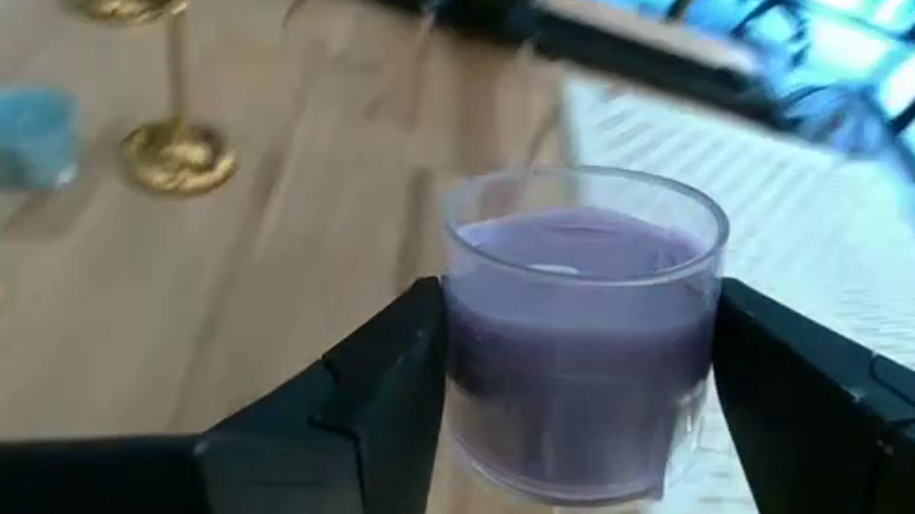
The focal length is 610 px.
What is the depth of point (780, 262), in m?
0.30
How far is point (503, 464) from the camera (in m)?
0.10
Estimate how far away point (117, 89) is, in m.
0.42
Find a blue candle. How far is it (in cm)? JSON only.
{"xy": [19, 132], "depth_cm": 33.3}
